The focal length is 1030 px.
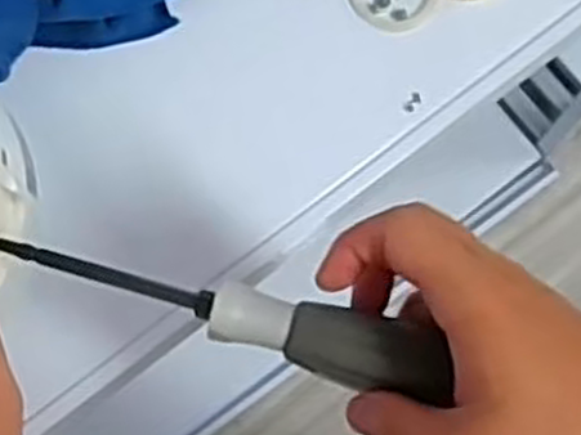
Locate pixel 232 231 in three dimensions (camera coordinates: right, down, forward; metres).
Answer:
(-0.033, 0.008, 0.591)

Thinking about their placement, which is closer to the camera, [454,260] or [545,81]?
[454,260]

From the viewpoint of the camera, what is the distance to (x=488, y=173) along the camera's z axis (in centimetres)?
149.9

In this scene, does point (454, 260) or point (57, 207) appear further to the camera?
point (57, 207)

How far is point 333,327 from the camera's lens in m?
0.41

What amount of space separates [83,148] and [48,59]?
58 millimetres

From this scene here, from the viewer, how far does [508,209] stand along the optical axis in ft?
4.99

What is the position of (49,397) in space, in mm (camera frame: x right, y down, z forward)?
(-127, 95, 544)

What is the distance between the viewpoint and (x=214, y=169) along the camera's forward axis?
0.60 metres

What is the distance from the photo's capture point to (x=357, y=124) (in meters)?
0.61

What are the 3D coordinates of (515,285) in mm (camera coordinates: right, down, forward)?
(82, 24, 380)

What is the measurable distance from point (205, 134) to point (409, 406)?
0.27 metres

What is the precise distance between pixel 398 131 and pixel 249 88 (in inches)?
3.67

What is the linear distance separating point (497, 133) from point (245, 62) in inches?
36.36

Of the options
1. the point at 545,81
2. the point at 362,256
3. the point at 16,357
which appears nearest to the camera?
the point at 362,256

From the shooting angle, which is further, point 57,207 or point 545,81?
point 545,81

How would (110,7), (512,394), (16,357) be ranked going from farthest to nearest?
(110,7)
(16,357)
(512,394)

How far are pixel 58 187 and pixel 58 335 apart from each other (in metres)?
0.09

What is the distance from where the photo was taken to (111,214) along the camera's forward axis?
1.919 feet

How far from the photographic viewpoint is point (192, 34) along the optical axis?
61.9 cm

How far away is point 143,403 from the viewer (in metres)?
1.51

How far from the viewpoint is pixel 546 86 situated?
1465 mm

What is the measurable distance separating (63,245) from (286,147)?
14.2 cm
